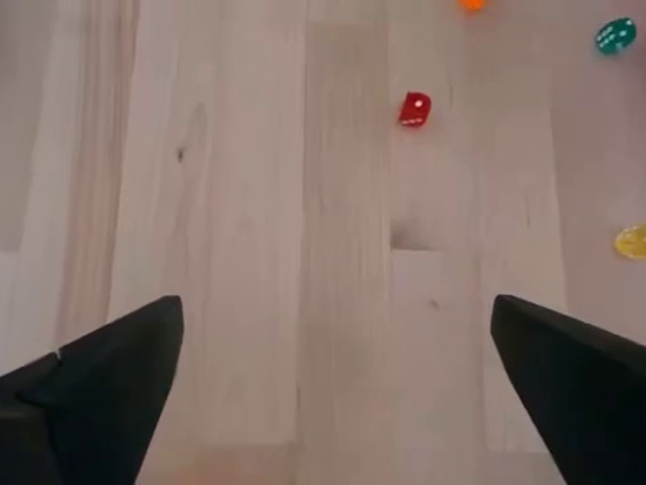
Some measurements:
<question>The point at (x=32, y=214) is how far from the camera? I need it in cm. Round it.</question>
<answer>21 cm, roughly.</answer>
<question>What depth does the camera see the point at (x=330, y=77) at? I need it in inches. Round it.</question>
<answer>The depth is 10 in.</answer>
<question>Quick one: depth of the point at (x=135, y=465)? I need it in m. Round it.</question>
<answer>Roughly 0.08 m from the viewpoint.</answer>
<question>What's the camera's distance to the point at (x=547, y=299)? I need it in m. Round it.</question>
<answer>It's about 0.24 m away.</answer>
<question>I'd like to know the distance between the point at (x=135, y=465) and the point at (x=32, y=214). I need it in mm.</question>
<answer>They're about 182 mm apart.</answer>
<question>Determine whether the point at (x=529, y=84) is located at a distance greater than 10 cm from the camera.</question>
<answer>Yes.</answer>
